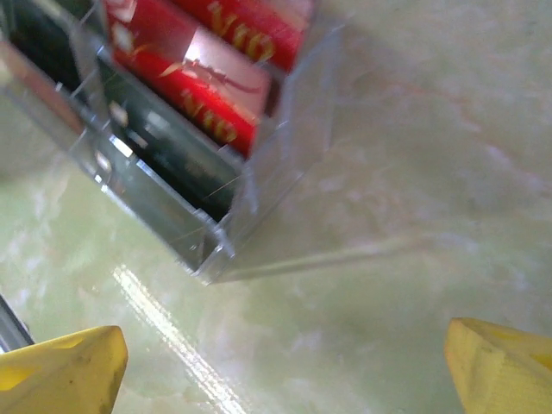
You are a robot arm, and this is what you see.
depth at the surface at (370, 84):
20.1 cm.
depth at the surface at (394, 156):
19.0 cm.
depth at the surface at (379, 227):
18.3 cm.
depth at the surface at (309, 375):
17.0 cm.
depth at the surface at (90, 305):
19.0 cm.
